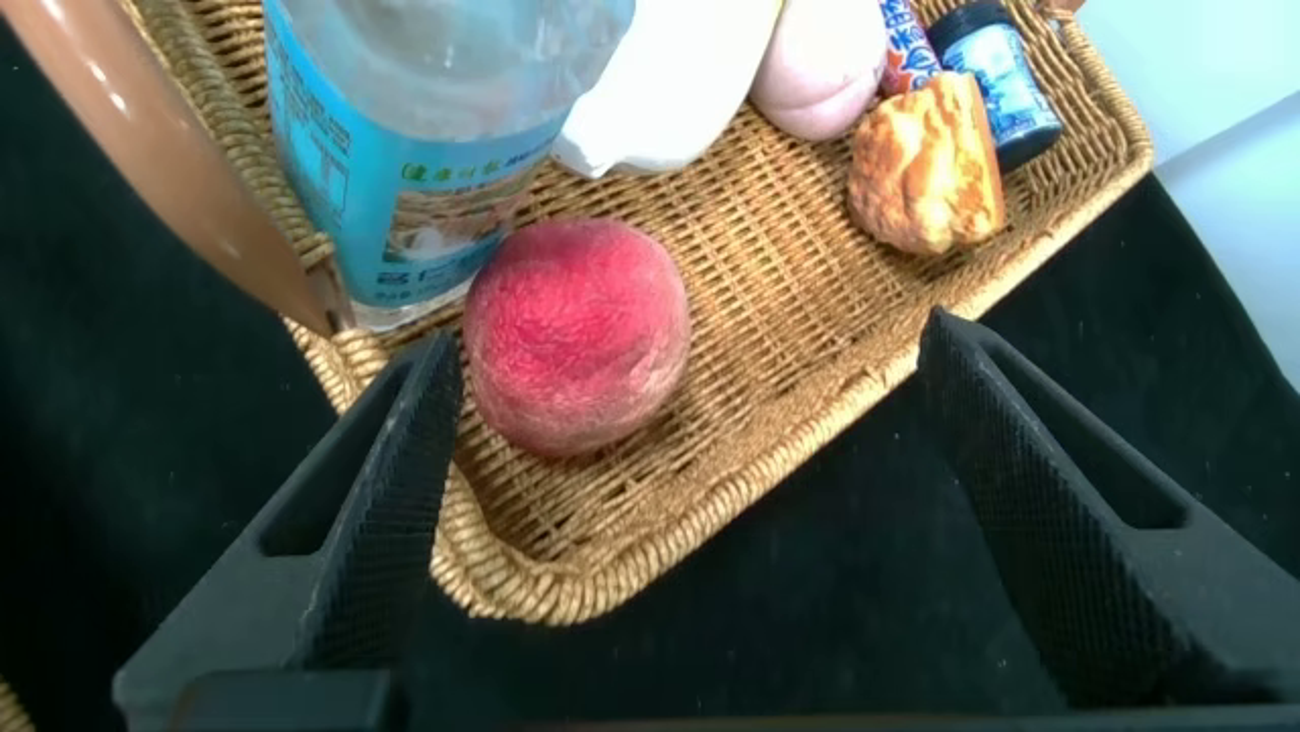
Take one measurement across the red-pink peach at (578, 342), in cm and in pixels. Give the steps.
Real size: about 6.6 cm
Edges: (549, 221), (604, 444)
Apparent size = sqrt((604 - 549)^2 + (444 - 221)^2) = 230 px
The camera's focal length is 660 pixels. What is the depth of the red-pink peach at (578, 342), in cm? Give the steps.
Depth = focal length * real size / apparent size = 660 * 6.6 / 230 = 18.9 cm
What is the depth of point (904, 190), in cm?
27.7
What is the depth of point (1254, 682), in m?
0.061
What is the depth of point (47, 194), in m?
0.186
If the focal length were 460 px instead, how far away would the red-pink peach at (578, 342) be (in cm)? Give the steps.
Depth = focal length * real size / apparent size = 460 * 6.6 / 230 = 13.2 cm
